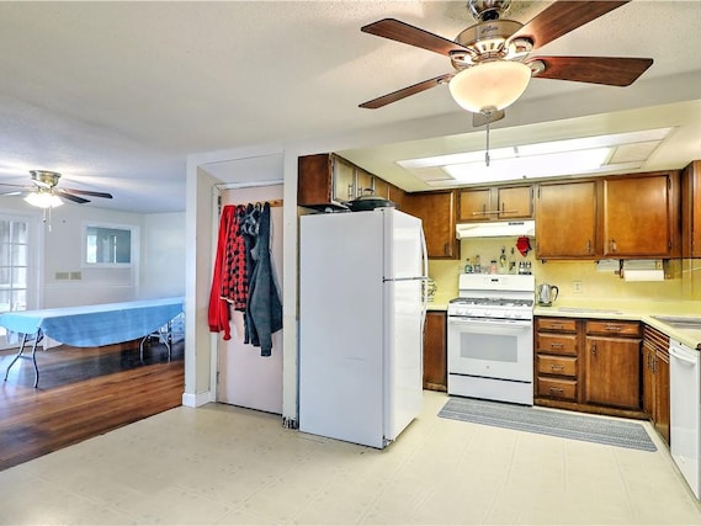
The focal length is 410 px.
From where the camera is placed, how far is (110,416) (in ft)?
11.2

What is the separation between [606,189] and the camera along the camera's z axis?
385 cm

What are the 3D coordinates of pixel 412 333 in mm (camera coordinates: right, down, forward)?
(479, 549, 3232)

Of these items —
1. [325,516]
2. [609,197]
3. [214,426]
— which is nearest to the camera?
[325,516]

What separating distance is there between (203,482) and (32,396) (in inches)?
105

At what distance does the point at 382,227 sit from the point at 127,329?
3877 millimetres

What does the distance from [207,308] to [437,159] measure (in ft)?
8.16

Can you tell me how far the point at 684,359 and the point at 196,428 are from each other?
3.33m

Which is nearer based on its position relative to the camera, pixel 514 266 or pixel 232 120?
pixel 232 120

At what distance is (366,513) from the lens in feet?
7.00

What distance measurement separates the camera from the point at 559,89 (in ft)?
7.82

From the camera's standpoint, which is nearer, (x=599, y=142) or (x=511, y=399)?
(x=599, y=142)

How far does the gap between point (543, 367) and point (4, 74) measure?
4.39 metres

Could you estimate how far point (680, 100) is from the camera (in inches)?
88.5

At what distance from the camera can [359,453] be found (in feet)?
9.22

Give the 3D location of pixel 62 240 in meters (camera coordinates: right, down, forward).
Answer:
(-4.59, -0.35, 6.37)

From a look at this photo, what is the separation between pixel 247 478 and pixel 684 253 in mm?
3850

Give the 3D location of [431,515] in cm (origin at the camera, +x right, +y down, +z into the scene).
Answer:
(42, 130, 213)

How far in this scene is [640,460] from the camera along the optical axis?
9.07 feet

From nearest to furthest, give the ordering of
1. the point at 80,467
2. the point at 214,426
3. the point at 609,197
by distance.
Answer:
the point at 80,467, the point at 214,426, the point at 609,197

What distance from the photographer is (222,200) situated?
3.95 metres

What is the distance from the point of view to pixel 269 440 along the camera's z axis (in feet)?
9.91

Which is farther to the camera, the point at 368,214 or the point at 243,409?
the point at 243,409
